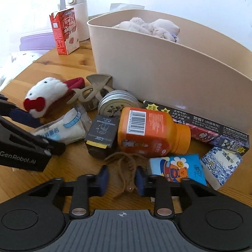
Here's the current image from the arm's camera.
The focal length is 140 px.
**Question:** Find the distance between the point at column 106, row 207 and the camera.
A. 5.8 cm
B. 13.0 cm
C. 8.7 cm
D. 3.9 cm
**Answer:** B. 13.0 cm

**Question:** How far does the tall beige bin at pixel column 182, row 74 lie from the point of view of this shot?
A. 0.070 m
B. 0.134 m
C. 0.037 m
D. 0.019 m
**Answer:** B. 0.134 m

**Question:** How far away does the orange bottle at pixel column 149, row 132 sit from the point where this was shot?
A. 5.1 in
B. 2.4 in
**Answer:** A. 5.1 in

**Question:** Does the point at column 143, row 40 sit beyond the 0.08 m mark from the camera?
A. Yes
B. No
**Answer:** A. Yes

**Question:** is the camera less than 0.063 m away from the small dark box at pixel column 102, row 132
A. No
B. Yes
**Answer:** A. No

